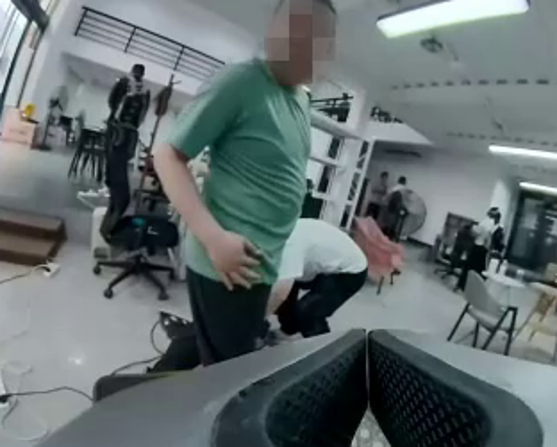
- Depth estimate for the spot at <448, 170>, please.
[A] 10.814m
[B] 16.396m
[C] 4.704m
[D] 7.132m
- [C] 4.704m
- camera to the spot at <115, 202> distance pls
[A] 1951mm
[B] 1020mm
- [A] 1951mm
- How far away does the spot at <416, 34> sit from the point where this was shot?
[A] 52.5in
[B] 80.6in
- [B] 80.6in
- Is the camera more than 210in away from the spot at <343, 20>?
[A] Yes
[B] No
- [B] No
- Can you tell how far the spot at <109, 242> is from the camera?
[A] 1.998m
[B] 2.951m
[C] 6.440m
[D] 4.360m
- [A] 1.998m
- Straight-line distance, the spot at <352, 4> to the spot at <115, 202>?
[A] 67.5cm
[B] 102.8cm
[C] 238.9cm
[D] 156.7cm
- [C] 238.9cm
